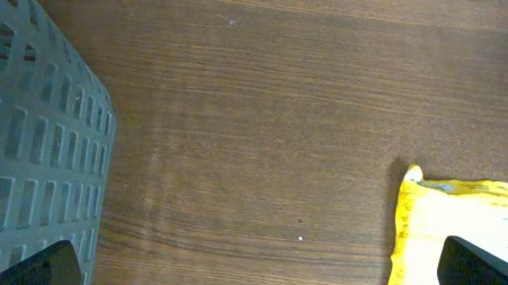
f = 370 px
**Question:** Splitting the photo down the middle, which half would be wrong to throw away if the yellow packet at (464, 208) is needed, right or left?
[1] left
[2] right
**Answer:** 2

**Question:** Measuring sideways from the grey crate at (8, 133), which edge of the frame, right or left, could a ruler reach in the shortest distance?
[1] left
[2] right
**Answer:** 1

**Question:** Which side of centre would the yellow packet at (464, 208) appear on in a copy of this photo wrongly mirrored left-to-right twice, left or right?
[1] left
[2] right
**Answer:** 2

